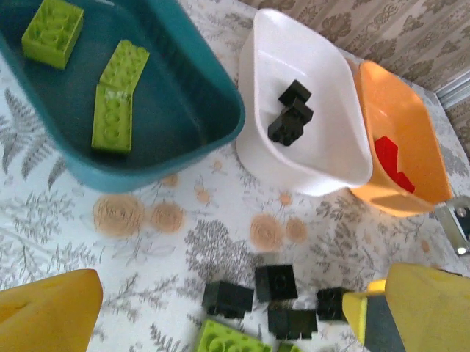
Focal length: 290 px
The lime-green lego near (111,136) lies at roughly 0.25 m from the camera.
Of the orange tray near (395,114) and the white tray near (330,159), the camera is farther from the orange tray.
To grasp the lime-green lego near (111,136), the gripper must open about 0.03 m.
